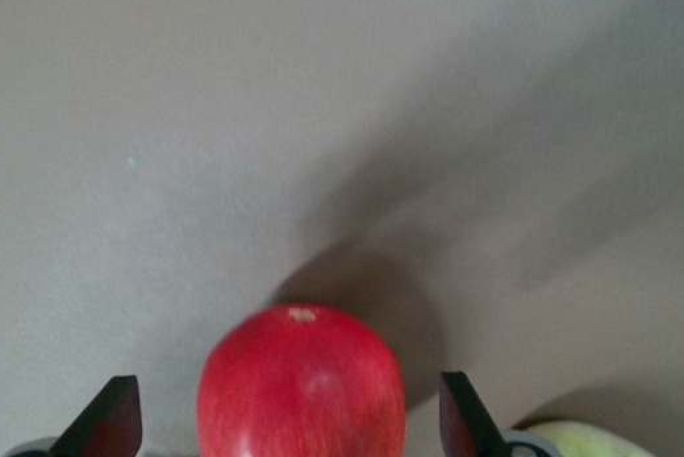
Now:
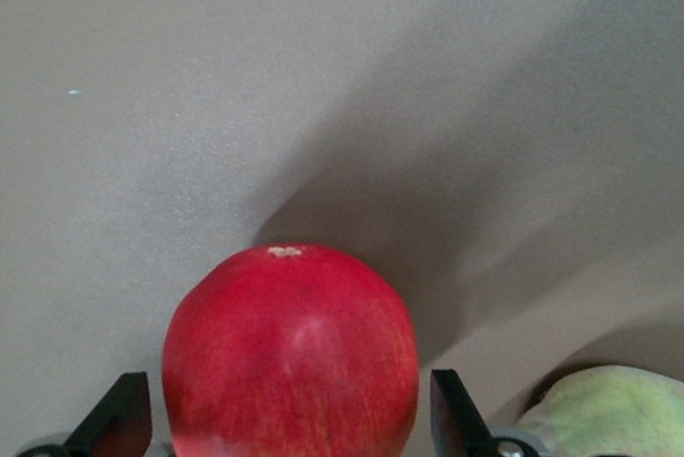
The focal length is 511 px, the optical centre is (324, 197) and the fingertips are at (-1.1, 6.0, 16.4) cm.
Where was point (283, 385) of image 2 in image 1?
[297, 428]
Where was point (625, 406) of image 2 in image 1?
out of view
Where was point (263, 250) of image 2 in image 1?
[285, 313]
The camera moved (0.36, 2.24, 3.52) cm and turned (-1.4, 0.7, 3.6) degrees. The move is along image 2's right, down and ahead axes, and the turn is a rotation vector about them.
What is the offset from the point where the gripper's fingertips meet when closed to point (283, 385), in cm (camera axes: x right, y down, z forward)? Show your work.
Same point in image 1: (297, 428)
Lens distortion: small
Without the rotation = (297, 428) rotated by (1.4, -0.7, -3.6) degrees = (305, 415)
Disparity in y = 415 − 385 = 30 px
Pixels from centre = 415 − 197 = 218 px
Depth = (focal length × move down − pixels from centre × move ahead) ÷ disparity = (511 × 2.24 − 218 × 3.52) ÷ 30 = (1144.64 − 767.36) ÷ 30 = 377.28 ÷ 30 = 12.6 cm
Right of the camera = (x − centre x) × depth ÷ focal length = (283 − 324) × 12.6 ÷ 511 = -1.0 cm
Down from the camera = (y − centre y) × depth ÷ focal length = (385 − 197) × 12.6 ÷ 511 = 4.6 cm
Offset = (right, down, depth) − fingertips = (-1.0, 4.6, 12.6) − (-1.1, 6.0, 16.4) = (0.1, -1.4, -3.8) cm
Between the fingers? no
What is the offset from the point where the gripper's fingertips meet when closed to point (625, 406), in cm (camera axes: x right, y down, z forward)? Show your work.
Same point in image 1: out of view, so can't triangulate
Depth ≈ 15.6 cm
Right of the camera ≈ 9.3 cm
Down from the camera ≈ 6.5 cm
Offset = (right, down, depth) − fingertips = (9.3, 6.5, 15.6) − (-1.1, 6.0, 16.4) = (10.4, 0.5, -0.8) cm
Between the fingers? no
